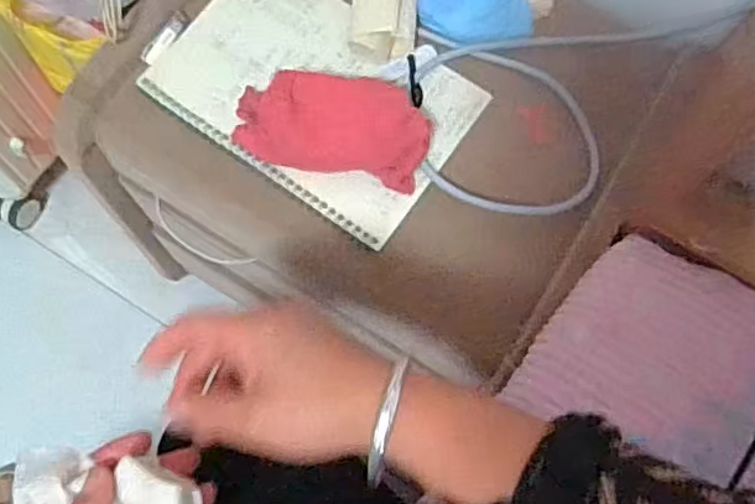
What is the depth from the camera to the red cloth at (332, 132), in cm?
55.1
